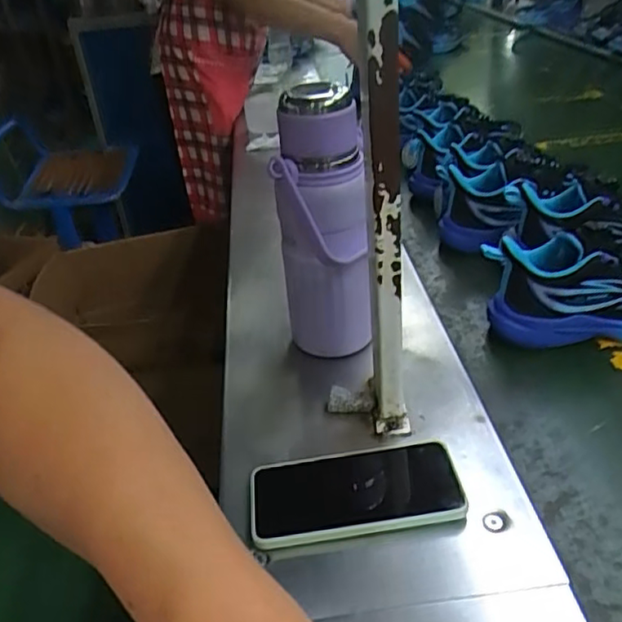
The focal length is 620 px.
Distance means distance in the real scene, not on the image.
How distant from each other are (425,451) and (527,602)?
0.138 metres

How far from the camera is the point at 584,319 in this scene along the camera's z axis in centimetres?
64.0

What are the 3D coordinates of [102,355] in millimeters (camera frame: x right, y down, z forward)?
(-88, 19, 263)

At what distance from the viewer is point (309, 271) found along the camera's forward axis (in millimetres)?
581

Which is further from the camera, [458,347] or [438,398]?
[458,347]

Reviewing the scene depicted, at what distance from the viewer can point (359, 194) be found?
0.558 meters

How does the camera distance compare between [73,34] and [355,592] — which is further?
[73,34]

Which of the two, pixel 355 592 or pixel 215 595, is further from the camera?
pixel 355 592

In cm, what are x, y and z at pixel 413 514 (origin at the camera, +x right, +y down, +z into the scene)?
(7.5, 14.9, 45.5)

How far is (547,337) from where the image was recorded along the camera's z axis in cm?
65.2

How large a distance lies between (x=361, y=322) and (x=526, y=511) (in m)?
0.231

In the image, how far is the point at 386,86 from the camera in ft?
1.391

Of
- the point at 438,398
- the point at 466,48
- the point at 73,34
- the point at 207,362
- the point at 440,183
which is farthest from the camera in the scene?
the point at 466,48

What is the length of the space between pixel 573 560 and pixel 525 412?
16.0 centimetres

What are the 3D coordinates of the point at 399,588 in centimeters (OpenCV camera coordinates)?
(6.0, 18.8, 42.2)

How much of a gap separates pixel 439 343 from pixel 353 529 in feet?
0.870

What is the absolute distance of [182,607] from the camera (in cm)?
19.4

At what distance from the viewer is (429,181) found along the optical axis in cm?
97.2

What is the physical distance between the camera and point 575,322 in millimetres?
639

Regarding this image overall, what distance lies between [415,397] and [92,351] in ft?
1.273

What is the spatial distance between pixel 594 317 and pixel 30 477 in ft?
1.885

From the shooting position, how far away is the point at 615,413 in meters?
0.574

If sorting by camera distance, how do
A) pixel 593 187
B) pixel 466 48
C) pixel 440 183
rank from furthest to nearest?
1. pixel 466 48
2. pixel 440 183
3. pixel 593 187
